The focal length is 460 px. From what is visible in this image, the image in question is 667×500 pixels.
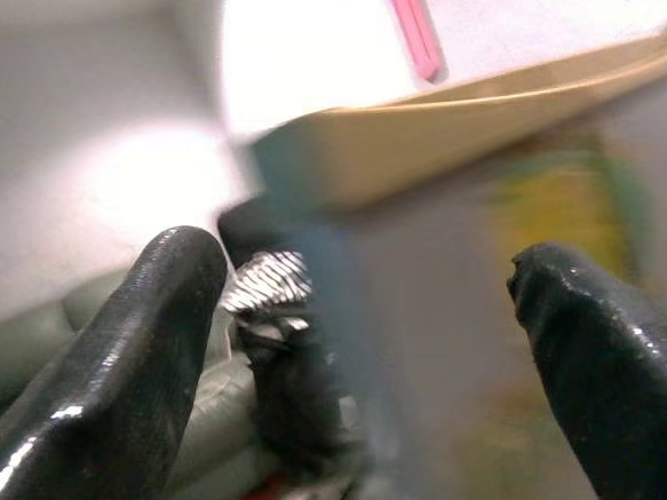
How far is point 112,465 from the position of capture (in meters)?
0.060

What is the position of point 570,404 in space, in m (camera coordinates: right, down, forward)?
(0.040, 0.026, 0.076)

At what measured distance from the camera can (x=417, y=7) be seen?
0.949 m

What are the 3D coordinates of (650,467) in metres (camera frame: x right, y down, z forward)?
(0.043, 0.030, 0.062)

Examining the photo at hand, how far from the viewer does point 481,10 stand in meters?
0.861

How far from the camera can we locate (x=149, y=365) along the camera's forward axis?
0.066 meters

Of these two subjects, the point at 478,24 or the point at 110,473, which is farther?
the point at 478,24

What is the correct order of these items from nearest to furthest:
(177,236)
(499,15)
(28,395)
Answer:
(28,395) → (177,236) → (499,15)

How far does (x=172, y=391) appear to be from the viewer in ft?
0.242

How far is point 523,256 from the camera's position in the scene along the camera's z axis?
94mm

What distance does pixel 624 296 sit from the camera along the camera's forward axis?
0.072 metres

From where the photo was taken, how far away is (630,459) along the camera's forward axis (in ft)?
0.215

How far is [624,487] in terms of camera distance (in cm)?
6.6

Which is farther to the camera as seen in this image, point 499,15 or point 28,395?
point 499,15

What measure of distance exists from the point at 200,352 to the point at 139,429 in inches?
0.98

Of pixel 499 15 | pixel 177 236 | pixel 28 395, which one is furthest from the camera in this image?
pixel 499 15

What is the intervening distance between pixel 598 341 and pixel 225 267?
0.252 ft

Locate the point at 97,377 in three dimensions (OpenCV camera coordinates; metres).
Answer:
(-0.030, 0.016, 0.060)

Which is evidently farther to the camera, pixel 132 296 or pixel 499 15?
pixel 499 15

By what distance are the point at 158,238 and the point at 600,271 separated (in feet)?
0.269

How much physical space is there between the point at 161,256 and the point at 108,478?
0.035 metres

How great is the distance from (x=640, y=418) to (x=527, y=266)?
0.033 metres

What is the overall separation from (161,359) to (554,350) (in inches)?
2.59
